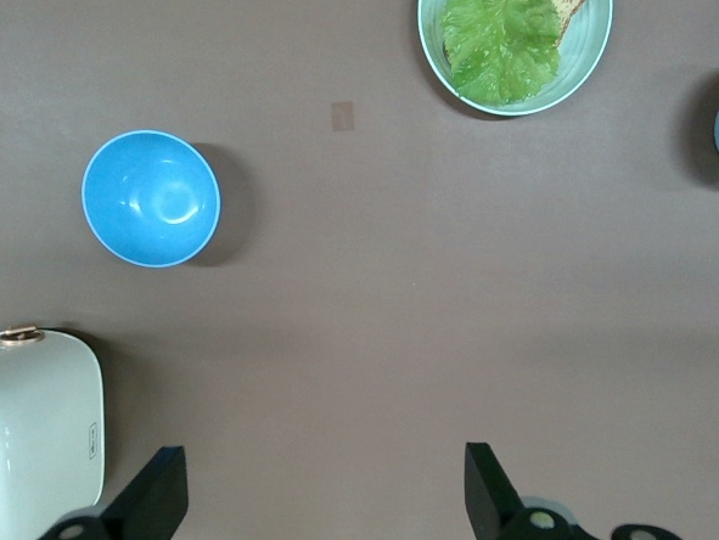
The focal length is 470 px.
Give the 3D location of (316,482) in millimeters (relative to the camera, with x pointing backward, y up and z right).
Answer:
(-577, -262, -53)

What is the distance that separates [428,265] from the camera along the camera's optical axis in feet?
1.759

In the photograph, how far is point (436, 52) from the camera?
47.9cm

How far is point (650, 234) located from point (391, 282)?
30.4cm

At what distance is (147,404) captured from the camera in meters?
0.552

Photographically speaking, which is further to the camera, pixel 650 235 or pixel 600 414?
pixel 600 414

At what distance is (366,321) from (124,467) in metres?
0.346

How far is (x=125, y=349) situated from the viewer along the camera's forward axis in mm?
540

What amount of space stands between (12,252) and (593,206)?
0.650 meters

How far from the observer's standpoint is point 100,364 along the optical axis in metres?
0.542

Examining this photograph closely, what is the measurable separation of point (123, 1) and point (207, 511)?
586 millimetres

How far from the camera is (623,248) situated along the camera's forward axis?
1.777ft

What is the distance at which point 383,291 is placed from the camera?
1.769ft

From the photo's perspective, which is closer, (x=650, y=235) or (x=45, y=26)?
(x=45, y=26)

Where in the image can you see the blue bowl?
[150,198]

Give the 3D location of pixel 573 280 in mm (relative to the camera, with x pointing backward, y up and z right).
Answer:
(-545, -12, 248)

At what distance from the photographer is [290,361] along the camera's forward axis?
1.804 feet

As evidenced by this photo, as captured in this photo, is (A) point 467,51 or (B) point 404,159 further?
(B) point 404,159
